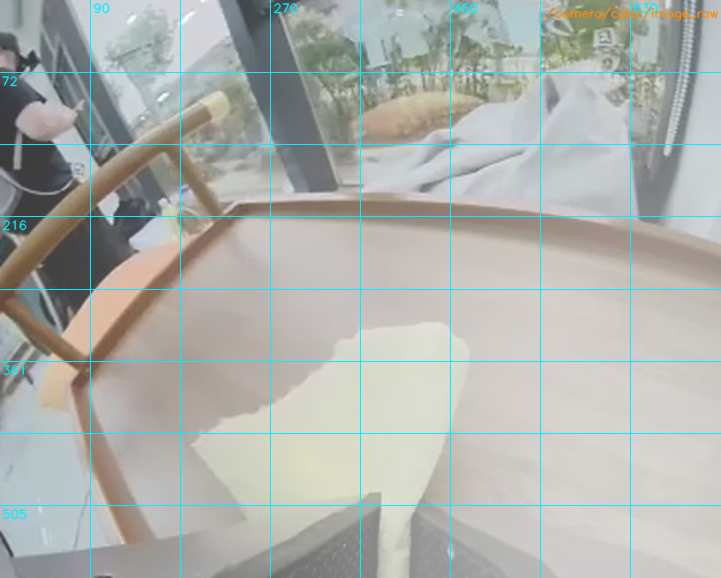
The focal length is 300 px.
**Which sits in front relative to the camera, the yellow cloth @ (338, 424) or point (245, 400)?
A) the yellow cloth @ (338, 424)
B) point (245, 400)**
A

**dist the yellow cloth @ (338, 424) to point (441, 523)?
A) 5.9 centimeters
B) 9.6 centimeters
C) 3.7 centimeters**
A

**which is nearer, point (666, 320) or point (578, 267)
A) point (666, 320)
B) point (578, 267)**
A

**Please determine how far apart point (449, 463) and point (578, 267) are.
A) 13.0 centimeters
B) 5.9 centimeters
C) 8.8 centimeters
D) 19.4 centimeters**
A

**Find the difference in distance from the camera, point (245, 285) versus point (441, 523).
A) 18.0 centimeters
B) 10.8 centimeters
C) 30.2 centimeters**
A

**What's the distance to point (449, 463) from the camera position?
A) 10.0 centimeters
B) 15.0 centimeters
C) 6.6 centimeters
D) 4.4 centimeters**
A

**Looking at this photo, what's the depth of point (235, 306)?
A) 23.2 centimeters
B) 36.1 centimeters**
A

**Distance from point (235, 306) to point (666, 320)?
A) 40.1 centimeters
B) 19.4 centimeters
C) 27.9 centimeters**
C

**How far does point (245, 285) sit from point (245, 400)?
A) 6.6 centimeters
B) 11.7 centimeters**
B

